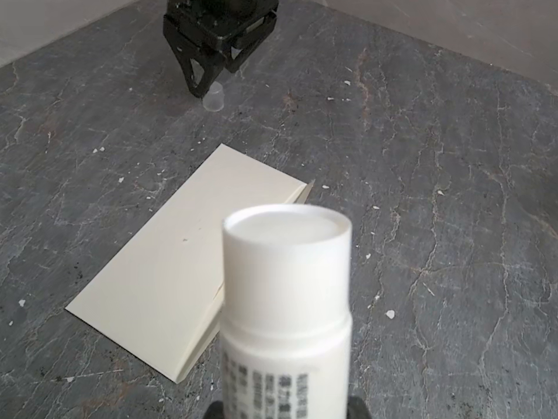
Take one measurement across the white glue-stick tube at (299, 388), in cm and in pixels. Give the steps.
True size ≈ 2.2 cm
Endpoints: (223, 388), (347, 388)
Size in pixels = 347 − 223 = 124 px
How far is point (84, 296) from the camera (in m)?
0.319
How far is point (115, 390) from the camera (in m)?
0.279
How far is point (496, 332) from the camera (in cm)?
32.9
